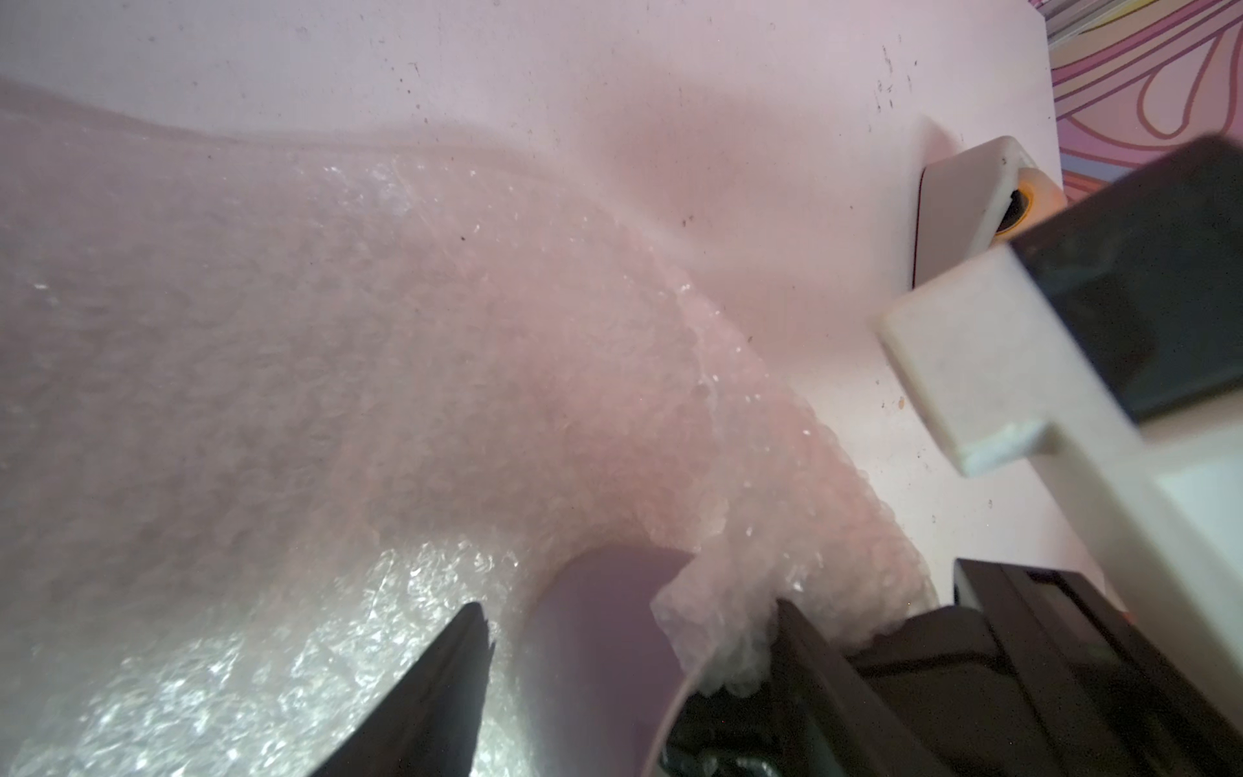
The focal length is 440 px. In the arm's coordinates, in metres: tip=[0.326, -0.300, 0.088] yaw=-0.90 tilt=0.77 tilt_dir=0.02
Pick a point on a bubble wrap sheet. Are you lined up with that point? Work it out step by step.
Bubble wrap sheet: at (364, 381)
Going straight down, the gripper lands at: (523, 556)
Error right in the picture: about -0.053 m
Error up in the picture: about 0.056 m
Picture right, in the arm's axes = (cos(yaw), sin(yaw)) = (cos(-0.90), sin(-0.90)) = (0.622, -0.783)
Picture up, in the arm's axes = (-sin(yaw), cos(yaw)) = (0.783, 0.622)
Move = error right * picture right + error up * picture up = -0.053 * (0.622, -0.783) + 0.056 * (0.783, 0.622) = (0.011, 0.076) m
New position = tip + move = (0.326, -0.300) + (0.011, 0.076) = (0.337, -0.224) m
Distance to move = sqrt(0.011^2 + 0.076^2) = 0.077 m
Lined up (within 0.02 m)? 0.077 >= 0.02, so no
